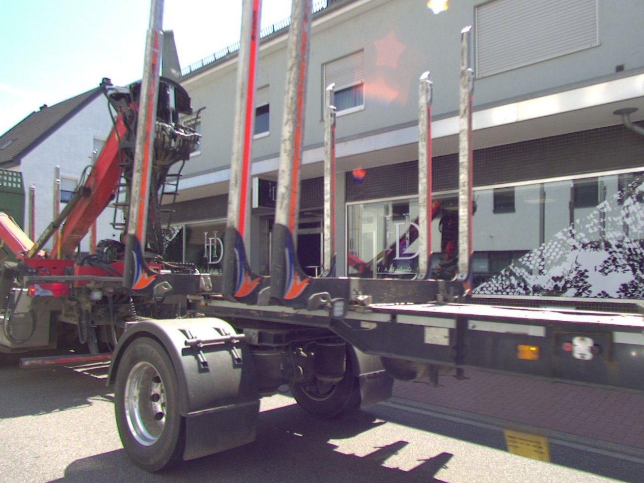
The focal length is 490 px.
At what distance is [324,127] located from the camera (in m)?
2.63

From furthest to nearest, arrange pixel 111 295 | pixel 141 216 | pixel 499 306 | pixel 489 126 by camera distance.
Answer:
pixel 141 216 > pixel 111 295 > pixel 489 126 > pixel 499 306

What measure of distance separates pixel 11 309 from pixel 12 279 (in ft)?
3.53

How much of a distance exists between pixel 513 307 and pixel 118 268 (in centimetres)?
441

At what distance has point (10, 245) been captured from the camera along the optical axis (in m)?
9.96

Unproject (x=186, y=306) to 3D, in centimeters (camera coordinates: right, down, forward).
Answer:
(-183, 86, 666)

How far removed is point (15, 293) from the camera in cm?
671

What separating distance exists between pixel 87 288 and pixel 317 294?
8.49 ft

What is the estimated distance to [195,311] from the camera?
680 cm

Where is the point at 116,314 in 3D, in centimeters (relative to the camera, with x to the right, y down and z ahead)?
(-232, 80, 557)

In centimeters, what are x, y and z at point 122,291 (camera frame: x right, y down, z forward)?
(-220, 53, 543)

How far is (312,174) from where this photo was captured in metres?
2.62

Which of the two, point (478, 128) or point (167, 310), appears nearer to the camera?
point (478, 128)

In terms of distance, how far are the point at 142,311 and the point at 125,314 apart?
0.24m

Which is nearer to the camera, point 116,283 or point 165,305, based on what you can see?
point 116,283

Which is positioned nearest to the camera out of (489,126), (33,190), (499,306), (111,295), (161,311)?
(499,306)

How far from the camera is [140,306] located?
5.52m

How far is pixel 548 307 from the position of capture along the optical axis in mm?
2850

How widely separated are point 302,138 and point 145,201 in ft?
14.2

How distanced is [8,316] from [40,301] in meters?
0.45

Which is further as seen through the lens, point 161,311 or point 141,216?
point 141,216

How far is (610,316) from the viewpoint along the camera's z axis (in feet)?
8.40

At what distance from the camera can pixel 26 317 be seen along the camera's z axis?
6.17 meters
